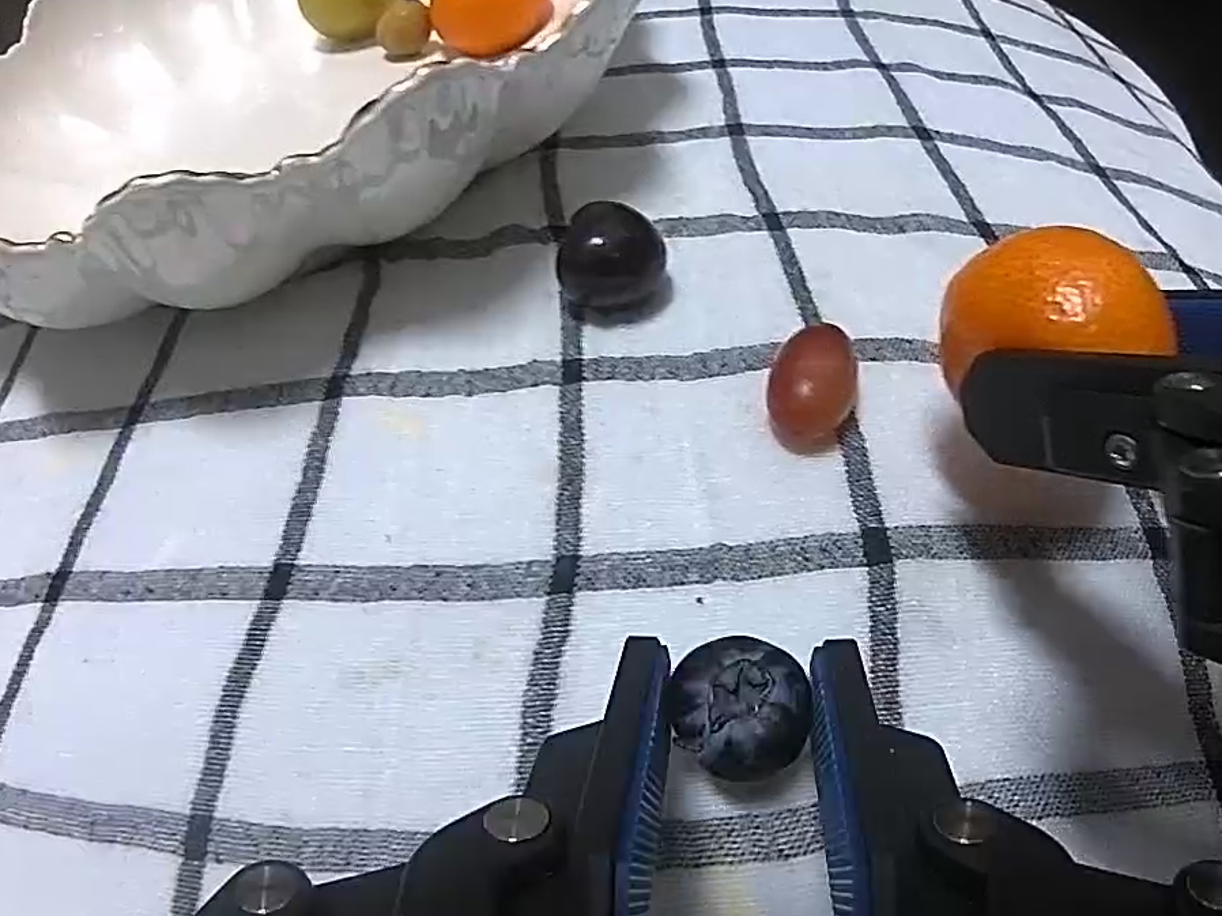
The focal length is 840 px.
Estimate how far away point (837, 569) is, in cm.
15.8
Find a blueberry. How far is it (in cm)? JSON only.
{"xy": [739, 708], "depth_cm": 11.2}
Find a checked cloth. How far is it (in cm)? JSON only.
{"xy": [206, 508], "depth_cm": 16.1}
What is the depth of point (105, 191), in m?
0.233
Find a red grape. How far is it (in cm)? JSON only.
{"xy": [811, 385], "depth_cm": 17.1}
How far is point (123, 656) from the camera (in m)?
0.136
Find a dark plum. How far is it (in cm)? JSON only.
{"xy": [610, 259], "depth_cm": 19.0}
